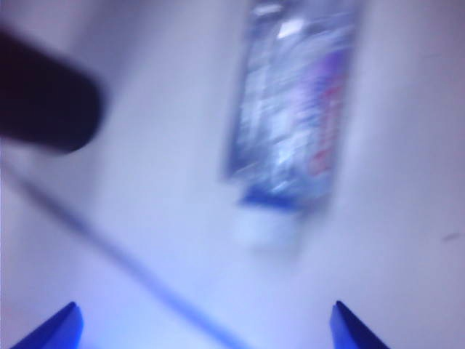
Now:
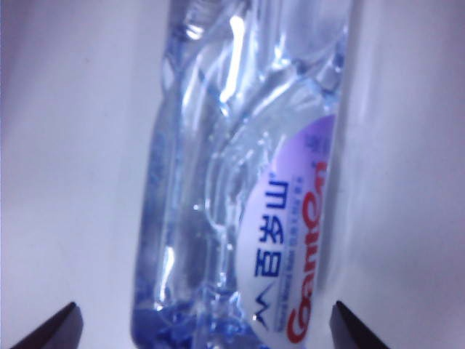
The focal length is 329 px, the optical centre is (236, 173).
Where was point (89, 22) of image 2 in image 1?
[181, 20]
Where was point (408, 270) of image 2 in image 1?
[391, 167]
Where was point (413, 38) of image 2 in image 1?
[393, 23]
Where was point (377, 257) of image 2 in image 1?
[371, 160]
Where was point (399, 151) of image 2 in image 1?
[385, 93]
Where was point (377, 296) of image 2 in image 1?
[371, 185]
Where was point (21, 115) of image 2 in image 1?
[130, 82]
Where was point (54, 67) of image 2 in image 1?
[155, 50]
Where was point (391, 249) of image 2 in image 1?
[379, 154]
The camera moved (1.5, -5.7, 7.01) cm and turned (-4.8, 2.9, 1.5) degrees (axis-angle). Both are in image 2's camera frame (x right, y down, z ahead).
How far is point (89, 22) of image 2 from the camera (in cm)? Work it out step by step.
Match in image 1: (181, 20)
Lens distortion: small
With the camera's turn undone = (181, 20) rotated by (4.8, -2.9, -1.5) degrees = (156, -15)
Parallax in x = 156 - 89 = 67 px
Pixels from centre = 156 - 236 = -80 px
Depth = (focal length * move right - pixels from centre * move ahead) / parallax = (329 * 1.5 - (-80) * 7.01) / 67 = (493.5 - (-560.8)) / 67 = 1054.3 / 67 = 15.7 cm
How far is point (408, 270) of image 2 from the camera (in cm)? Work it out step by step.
Match in image 1: (391, 167)
Lens distortion: small
With the camera's turn undone = (391, 167) rotated by (4.8, -2.9, -1.5) degrees = (371, 136)
Parallax in y = 136 - 270 = -134 px
Pixels from centre = 136 - 173 = -37 px
Depth = (focal length * move down - pixels from centre * move ahead) / parallax = (329 * (-5.7) - (-37) * 7.01) / (-134) = (-1875.3 - (-259.37)) / (-134) = -1615.93 / (-134) = 12.1 cm
